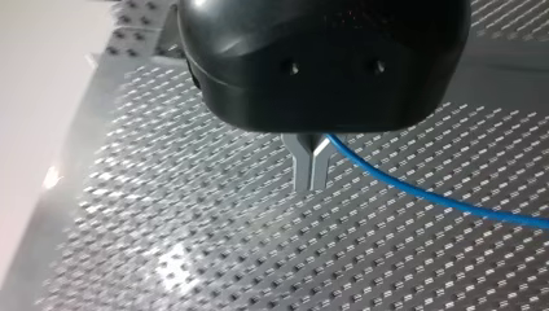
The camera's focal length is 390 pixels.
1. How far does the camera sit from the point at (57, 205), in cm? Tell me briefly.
Around 45.8 cm.
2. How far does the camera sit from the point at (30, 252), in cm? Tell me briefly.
Around 43.7 cm.
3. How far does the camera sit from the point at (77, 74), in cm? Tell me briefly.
Around 54.6 cm.
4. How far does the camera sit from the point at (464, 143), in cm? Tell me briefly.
Around 46.2 cm.
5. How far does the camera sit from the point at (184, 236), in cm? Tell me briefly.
Around 43.3 cm.
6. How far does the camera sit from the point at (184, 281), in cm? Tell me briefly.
Around 41.3 cm.
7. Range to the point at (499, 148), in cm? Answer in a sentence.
That's 45.6 cm.
